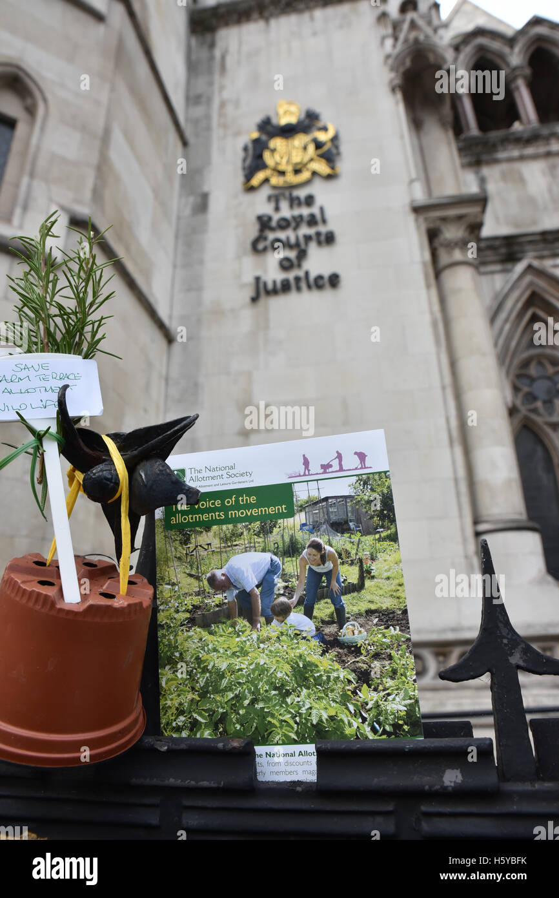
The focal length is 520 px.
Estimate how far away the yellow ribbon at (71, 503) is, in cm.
26.5
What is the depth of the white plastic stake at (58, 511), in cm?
24.0
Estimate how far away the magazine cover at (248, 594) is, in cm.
29.2
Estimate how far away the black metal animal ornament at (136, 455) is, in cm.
27.2
